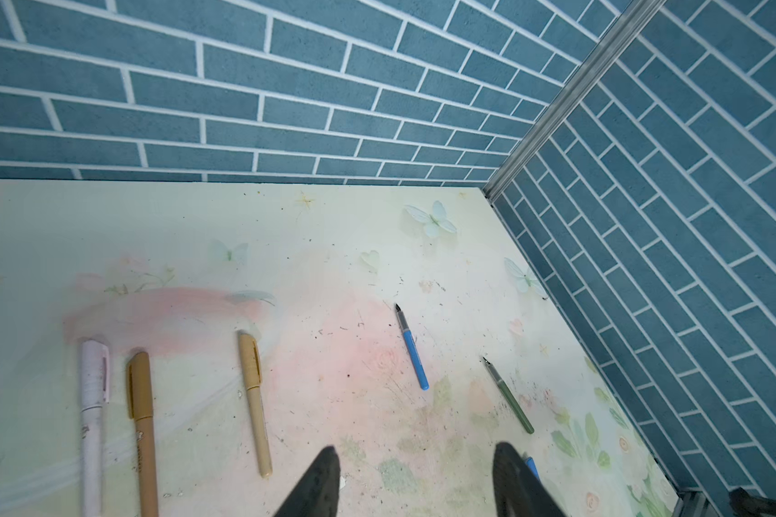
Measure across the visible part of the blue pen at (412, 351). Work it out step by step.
Real size ≈ 12.2 cm
Edges: (396, 304), (425, 389)
Size in pixels = √((425 − 396)² + (389 − 304)²) = 90 px
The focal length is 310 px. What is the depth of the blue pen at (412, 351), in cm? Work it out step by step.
Distance = focal length × real size / size in pixels = 310 × 12.2 / 90 = 42.0 cm
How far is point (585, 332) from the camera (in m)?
0.703
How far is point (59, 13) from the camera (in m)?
0.251
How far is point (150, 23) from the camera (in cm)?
27.9
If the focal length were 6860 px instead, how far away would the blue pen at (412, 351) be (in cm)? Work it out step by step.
Distance = focal length × real size / size in pixels = 6860 × 12.2 / 90 = 929.9 cm
